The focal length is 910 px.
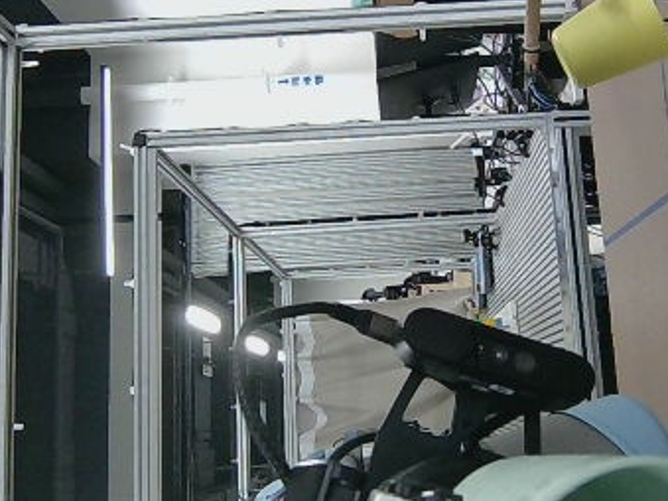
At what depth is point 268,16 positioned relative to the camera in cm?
145.0

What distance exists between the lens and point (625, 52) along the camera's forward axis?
29.24 inches

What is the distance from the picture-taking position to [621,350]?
1302mm

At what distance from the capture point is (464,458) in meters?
0.40

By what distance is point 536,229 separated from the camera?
93.12 inches

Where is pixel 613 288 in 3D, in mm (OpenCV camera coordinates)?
(416, 58, 1330)

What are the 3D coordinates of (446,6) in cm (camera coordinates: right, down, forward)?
(17.9, -38.9, 143.4)

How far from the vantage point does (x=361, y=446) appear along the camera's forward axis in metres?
0.46

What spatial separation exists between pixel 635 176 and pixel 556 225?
37.98 inches

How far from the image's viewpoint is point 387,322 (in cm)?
40.4

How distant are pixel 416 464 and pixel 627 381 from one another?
3.201ft

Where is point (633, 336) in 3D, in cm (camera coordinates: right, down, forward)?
(41.1, 11.8, 122.7)

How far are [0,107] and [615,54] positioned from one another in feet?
3.37

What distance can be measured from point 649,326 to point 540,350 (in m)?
0.80

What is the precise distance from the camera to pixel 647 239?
1120mm

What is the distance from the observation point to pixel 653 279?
110.3 centimetres
